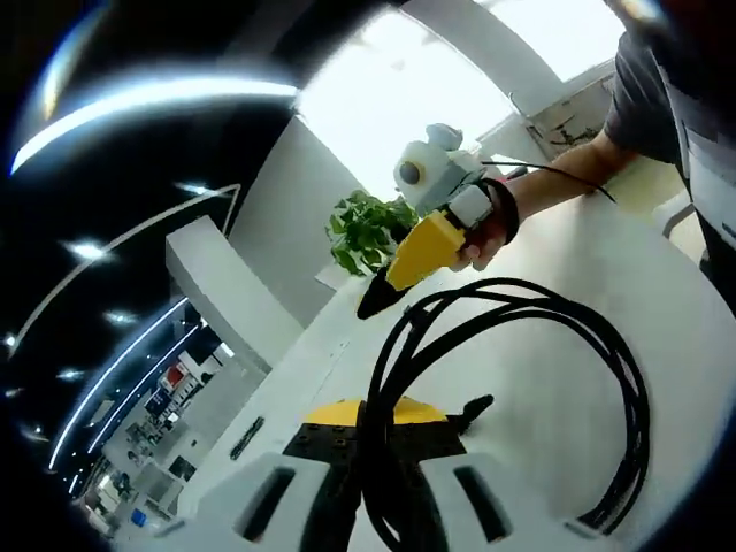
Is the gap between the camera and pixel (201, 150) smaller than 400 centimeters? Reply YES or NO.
YES
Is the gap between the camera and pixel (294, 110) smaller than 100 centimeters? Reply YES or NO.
NO
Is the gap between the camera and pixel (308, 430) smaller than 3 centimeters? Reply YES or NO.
NO
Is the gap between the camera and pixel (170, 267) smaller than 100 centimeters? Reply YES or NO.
NO
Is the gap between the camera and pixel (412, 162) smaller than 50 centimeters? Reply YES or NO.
YES
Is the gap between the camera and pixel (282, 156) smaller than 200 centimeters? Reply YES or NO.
NO
